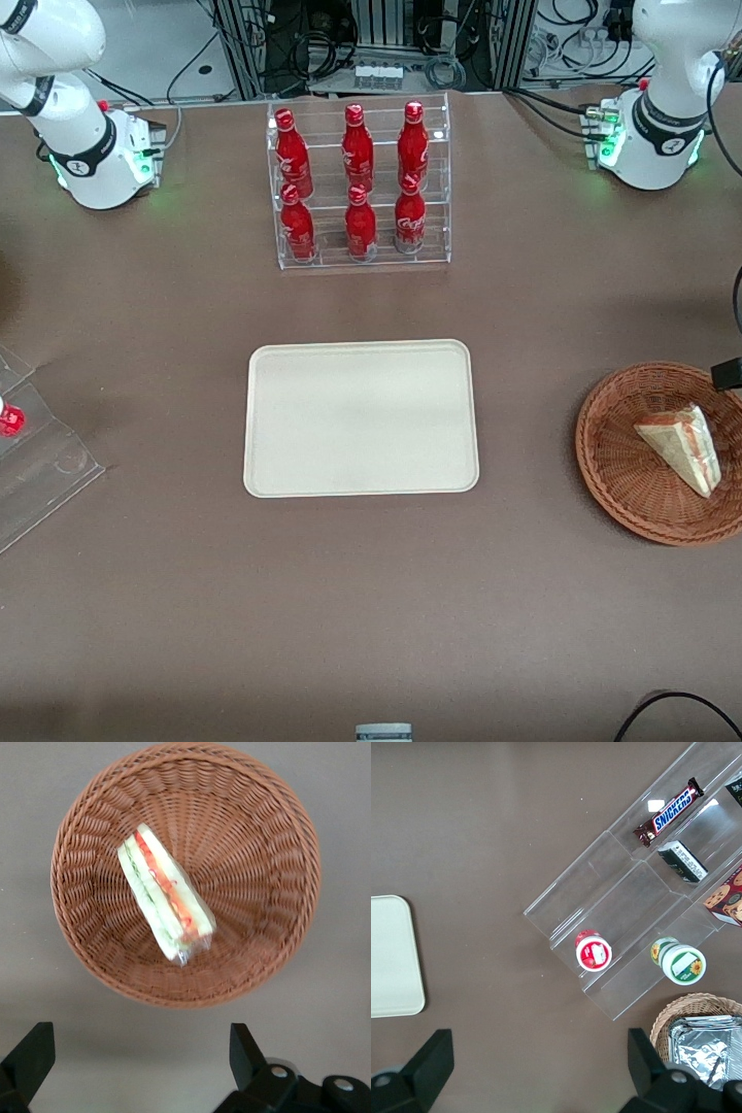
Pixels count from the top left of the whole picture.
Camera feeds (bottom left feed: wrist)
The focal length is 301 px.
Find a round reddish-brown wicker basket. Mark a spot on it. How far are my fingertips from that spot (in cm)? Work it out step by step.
Where the fingertips would meet: at (144, 1027), depth ≈ 16.3 cm
Round reddish-brown wicker basket: at (265, 835), depth ≈ 34.5 cm
Forward = object depth - fingertip depth = 34.5 - 16.3 = 18.2 cm
Right of the fingertips ≈ 12.6 cm
Down from the fingertips ≈ -16.4 cm
Distance = √(forward² + right² + down²) = √(18.2² + 12.6² + (-16.4)²) = 27.5 cm
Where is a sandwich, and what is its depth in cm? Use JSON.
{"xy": [164, 892], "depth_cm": 28.4}
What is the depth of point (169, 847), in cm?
34.9
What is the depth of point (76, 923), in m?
0.350
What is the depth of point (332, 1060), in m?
0.468
